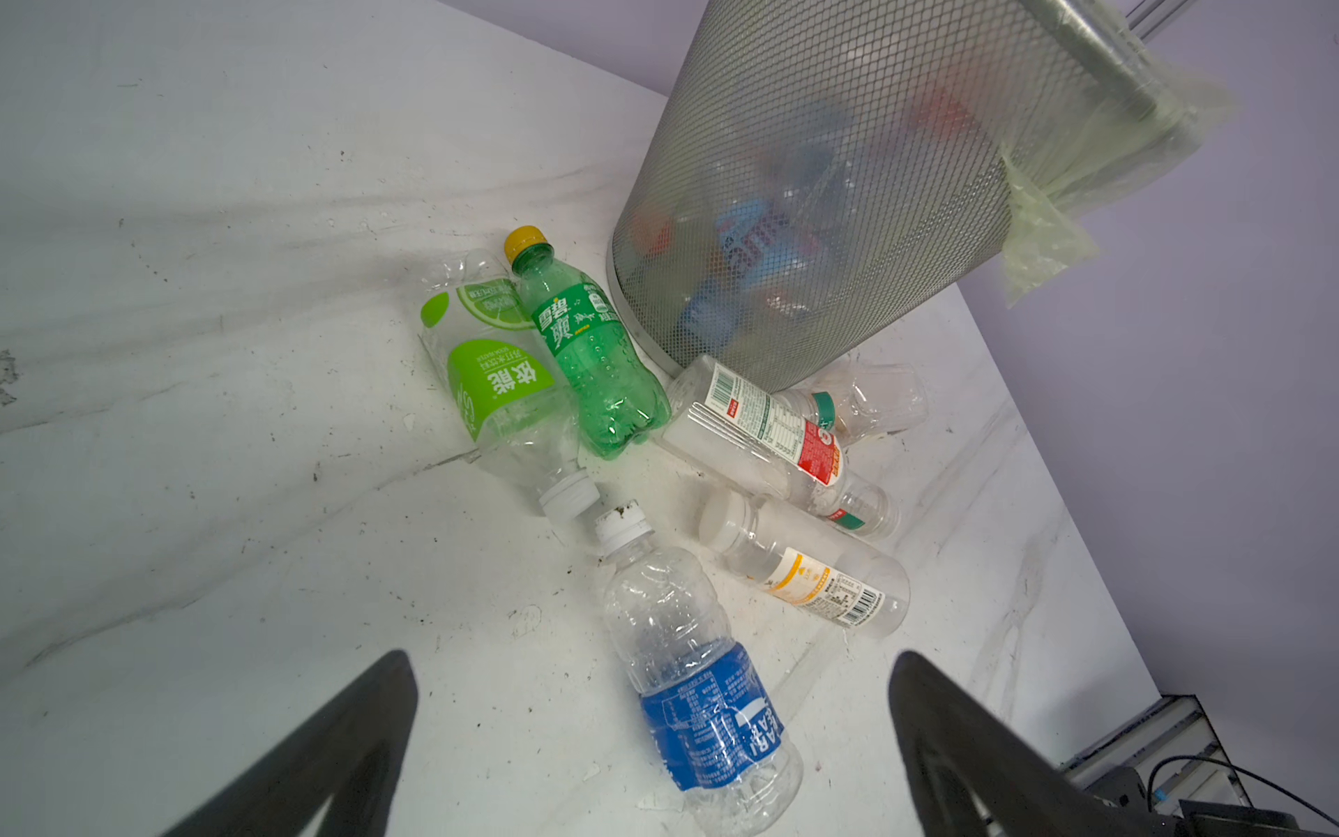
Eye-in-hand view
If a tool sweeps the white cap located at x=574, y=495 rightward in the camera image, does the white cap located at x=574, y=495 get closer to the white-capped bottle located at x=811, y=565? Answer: Yes.
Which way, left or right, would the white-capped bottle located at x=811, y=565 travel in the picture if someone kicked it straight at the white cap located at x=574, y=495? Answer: Left.
